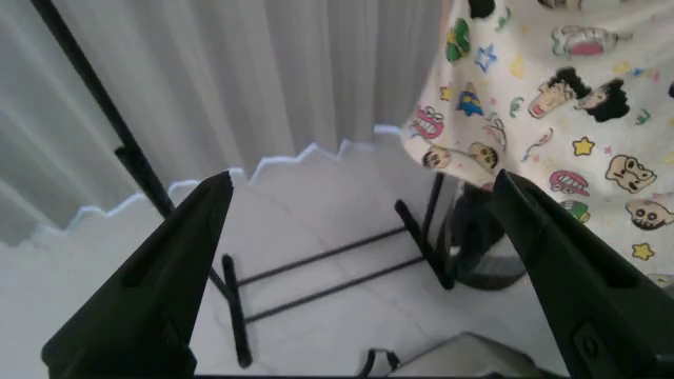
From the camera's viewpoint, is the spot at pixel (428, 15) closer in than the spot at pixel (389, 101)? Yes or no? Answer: yes
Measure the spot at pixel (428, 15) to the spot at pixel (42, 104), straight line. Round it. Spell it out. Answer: one hundred thirty-seven centimetres
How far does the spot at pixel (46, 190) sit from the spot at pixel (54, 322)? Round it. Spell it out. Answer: forty-nine centimetres
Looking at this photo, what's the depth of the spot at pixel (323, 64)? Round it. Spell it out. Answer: one hundred twenty-seven centimetres
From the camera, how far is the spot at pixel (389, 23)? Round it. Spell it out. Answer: one hundred twenty-eight centimetres
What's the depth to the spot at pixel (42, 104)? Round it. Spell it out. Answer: one hundred eight centimetres
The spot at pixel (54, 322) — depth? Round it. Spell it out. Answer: one hundred fourteen centimetres
